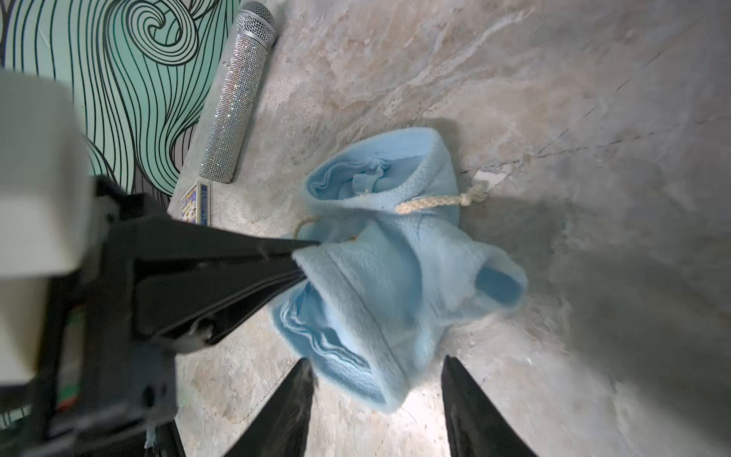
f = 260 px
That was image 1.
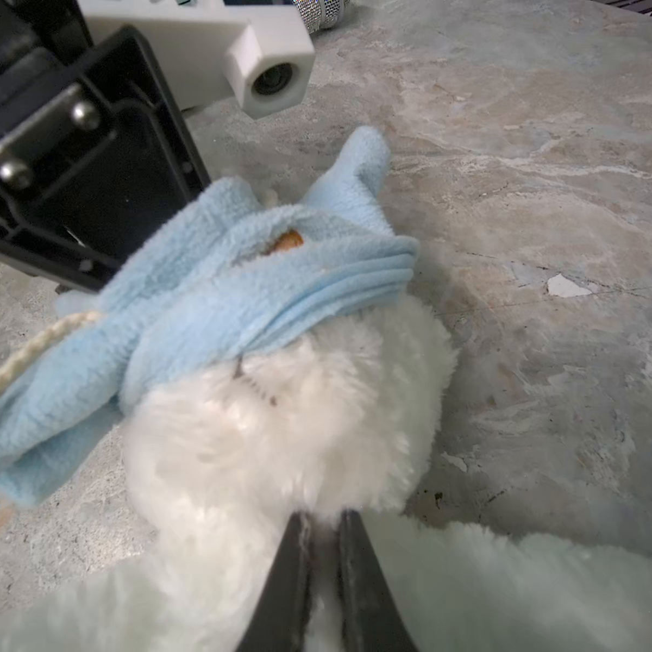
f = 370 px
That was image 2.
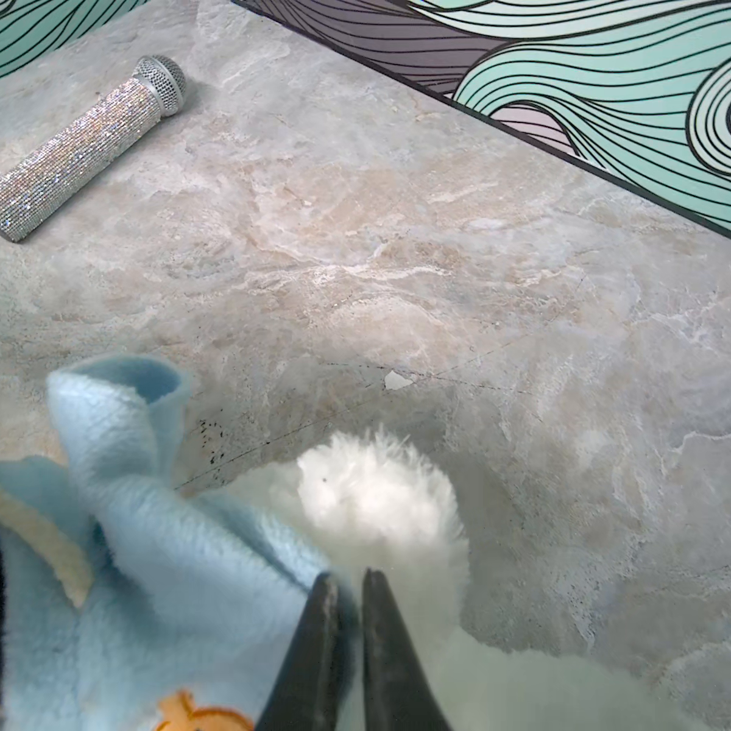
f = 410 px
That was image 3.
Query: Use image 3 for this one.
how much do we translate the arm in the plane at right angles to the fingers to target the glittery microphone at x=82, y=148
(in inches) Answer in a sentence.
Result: Before approaching the glittery microphone at x=82, y=148, the arm must first move 9.2 inches left and 3.2 inches up.
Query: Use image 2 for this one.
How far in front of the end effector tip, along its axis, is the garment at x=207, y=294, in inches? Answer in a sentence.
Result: Only counting the approach direction, the garment at x=207, y=294 is forward of the fingertip plane by 1.2 inches.
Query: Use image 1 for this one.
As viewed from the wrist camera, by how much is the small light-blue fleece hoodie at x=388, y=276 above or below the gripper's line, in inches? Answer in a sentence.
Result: The gripper's vertical error to the small light-blue fleece hoodie at x=388, y=276, expressed in its own frame, is 0.3 inches up.
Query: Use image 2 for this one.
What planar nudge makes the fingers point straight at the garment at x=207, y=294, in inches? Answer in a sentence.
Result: Aligning the claw with the garment at x=207, y=294 in the gripper's frame takes 1.1 inches left and 1.9 inches up.
